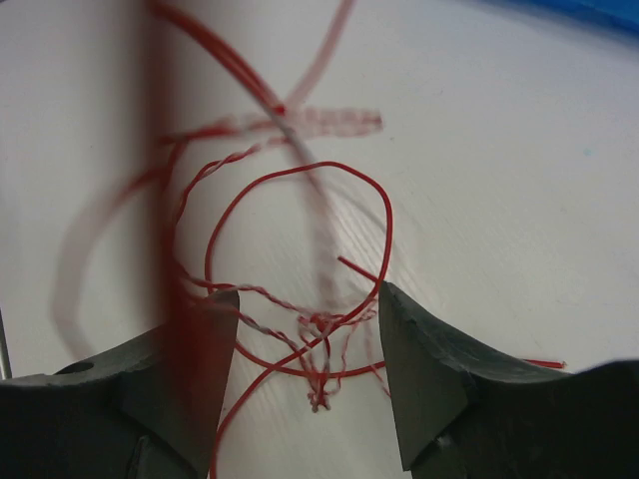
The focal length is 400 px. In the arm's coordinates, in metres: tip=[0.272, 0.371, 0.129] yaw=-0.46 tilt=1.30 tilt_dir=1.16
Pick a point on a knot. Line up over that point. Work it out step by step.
Knot: pixel (318, 325)
Going straight down, the gripper lands at: (342, 339)
Gap right in the picture ~ -0.016 m
Gap up in the picture ~ 0.009 m
Picture right, in the arm's axes = (cos(yaw), sin(yaw)) = (cos(-0.46), sin(-0.46)) = (0.896, -0.444)
Picture up, in the arm's axes = (-sin(yaw), cos(yaw)) = (0.444, 0.896)
Move = gap right * picture right + gap up * picture up = -0.016 * (0.896, -0.444) + 0.009 * (0.444, 0.896) = (-0.010, 0.015) m
New position = tip + move = (0.272, 0.371) + (-0.010, 0.015) = (0.262, 0.386) m
Length of the move = sqrt((-0.010)**2 + 0.015**2) = 0.018 m
Lined up already (within 0.02 m)? 0.018 < 0.02, so yes
